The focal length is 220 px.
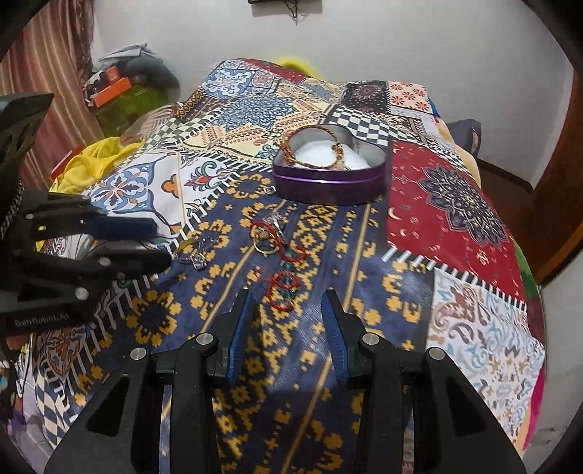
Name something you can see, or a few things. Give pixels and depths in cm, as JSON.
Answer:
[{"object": "patterned cloth", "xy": [456, 204], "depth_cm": 16.5}]

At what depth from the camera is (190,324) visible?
4.76 inches

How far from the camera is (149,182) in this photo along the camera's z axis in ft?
0.660

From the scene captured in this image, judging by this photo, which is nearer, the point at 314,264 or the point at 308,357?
the point at 308,357

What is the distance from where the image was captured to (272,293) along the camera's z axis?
134mm

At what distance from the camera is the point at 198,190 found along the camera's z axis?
215 millimetres

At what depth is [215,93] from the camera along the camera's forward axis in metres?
0.493

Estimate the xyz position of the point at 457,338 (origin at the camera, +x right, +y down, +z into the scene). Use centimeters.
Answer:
(9.9, 5.5, 9.1)

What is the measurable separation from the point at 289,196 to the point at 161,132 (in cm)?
42.4

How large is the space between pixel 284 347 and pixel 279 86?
23.44 inches

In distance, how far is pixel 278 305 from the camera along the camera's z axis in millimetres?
129

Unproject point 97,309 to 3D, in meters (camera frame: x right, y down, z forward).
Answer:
(-0.124, 0.045, 0.106)

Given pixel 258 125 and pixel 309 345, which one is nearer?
pixel 309 345

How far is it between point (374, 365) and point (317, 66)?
57.85 inches

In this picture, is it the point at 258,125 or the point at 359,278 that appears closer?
the point at 359,278

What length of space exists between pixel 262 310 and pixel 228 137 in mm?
225

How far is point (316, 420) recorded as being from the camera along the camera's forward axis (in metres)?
0.083

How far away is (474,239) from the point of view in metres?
0.141
